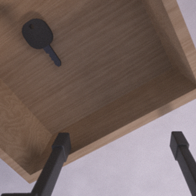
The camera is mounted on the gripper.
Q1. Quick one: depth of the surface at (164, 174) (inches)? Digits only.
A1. 8.2

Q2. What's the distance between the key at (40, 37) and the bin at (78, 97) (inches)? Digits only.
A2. 2.4

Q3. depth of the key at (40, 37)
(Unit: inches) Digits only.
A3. 5.9

